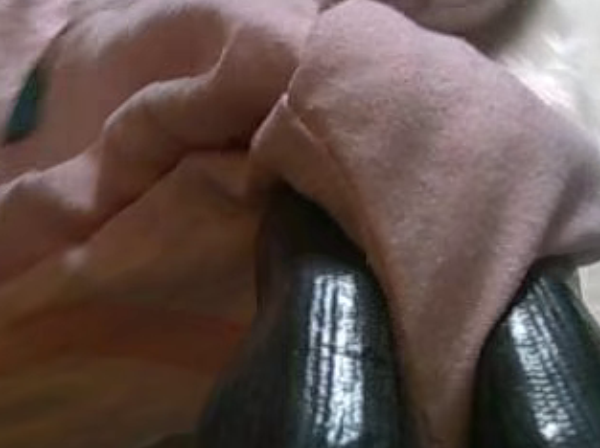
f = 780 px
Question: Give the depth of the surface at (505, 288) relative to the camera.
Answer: about 0.063 m

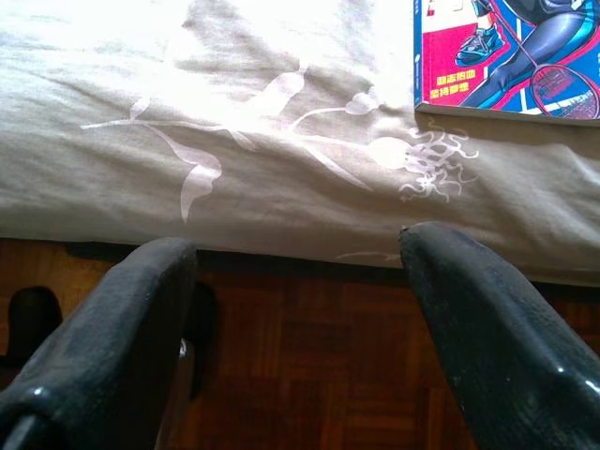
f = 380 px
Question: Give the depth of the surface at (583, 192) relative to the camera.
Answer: about 0.257 m

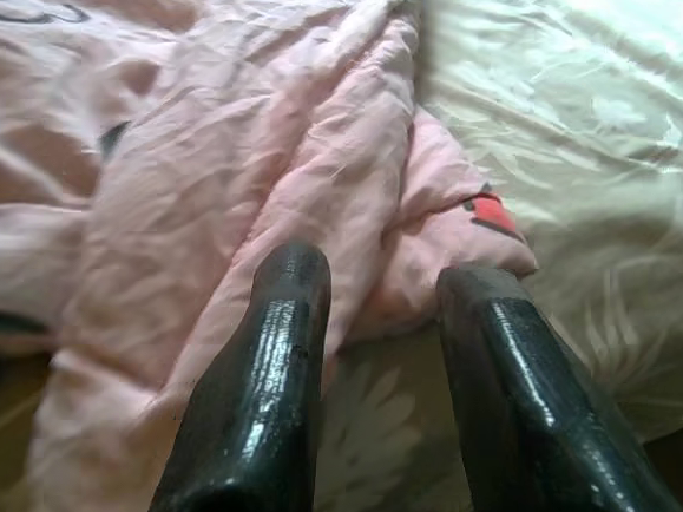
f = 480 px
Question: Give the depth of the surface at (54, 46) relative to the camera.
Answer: about 0.202 m

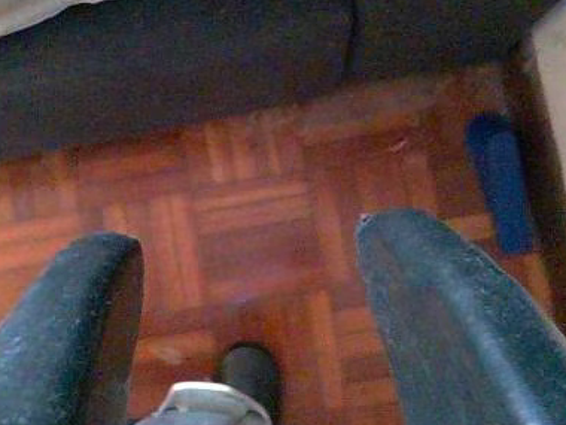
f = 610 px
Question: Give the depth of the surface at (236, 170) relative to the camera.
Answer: about 0.672 m

